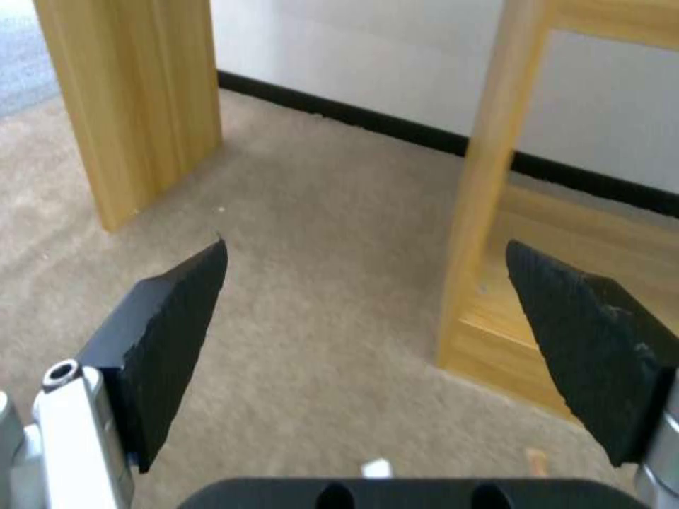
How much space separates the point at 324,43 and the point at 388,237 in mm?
547

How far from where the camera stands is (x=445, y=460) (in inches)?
19.30

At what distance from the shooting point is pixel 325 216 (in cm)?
81.9

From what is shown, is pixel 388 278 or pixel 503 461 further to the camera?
pixel 388 278

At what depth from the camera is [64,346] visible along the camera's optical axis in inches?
21.21

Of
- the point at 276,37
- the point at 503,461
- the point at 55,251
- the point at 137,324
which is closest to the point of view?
the point at 137,324

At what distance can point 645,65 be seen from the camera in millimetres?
810

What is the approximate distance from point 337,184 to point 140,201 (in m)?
0.47

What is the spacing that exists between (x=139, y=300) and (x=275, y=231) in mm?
689

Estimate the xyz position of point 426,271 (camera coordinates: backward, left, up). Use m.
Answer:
(-0.736, -0.186, -0.023)

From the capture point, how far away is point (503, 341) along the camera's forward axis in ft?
1.68

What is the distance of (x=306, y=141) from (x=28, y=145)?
73.2 cm

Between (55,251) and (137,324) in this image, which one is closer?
(137,324)

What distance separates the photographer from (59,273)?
0.62 meters

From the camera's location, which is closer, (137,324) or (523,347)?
(137,324)

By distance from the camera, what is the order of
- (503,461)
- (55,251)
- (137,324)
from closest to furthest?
(137,324) → (503,461) → (55,251)

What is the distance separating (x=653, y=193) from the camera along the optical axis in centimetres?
90.9

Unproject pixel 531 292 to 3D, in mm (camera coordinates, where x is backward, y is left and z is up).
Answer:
(-108, -61, -8)

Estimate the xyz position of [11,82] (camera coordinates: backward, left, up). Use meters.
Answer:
(-1.122, 1.092, 0.437)

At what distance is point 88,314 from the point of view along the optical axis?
0.57 m

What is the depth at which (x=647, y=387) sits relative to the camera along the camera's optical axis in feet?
0.23

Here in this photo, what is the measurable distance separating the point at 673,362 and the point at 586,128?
3.476 feet

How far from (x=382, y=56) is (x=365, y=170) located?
10.56 inches
